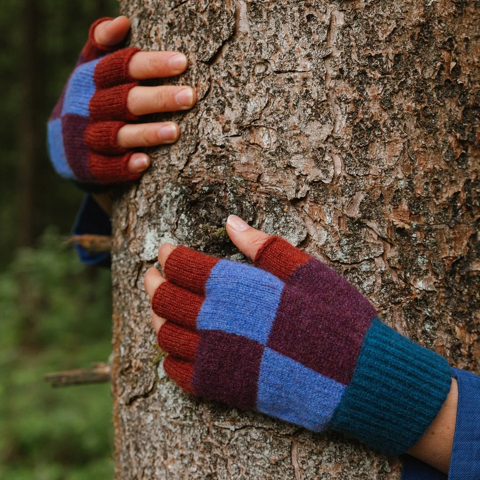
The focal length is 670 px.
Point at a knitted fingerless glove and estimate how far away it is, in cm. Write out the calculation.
Position in the image: (296, 347)
Opposite edges: (159, 287), (440, 407)
Size in pixels = sqrt((440 - 159)^2 + (407 - 287)^2) = 306 px
Actual size ≈ 19.0 cm
Depth = focal length * actual size / size in pixels = 670 * 19.0 / 306 = 41.6 cm
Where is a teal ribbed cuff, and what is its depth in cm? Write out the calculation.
Position in the image: (392, 391)
Opposite edges: (371, 446), (412, 342)
Size in pixels = sqrt((412 - 371)^2 + (446 - 342)^2) = 112 px
Actual size ≈ 6.9 cm
Depth = focal length * actual size / size in pixels = 670 * 6.9 / 112 = 41.3 cm
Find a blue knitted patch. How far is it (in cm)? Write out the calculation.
Position in the image: (296, 392)
Opposite edges: (260, 371), (332, 413)
Size in pixels = sqrt((332 - 260)^2 + (413 - 371)^2) = 83 px
Actual size ≈ 5.1 cm
Depth = focal length * actual size / size in pixels = 670 * 5.1 / 83 = 41.2 cm
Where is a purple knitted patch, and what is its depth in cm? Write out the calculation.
Position in the image: (321, 322)
Opposite edges: (306, 263), (338, 381)
Size in pixels = sqrt((338 - 306)^2 + (381 - 263)^2) = 122 px
Actual size ≈ 7.5 cm
Depth = focal length * actual size / size in pixels = 670 * 7.5 / 122 = 41.2 cm
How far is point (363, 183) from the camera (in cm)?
44.2
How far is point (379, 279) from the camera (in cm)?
44.2
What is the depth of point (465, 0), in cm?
44.8
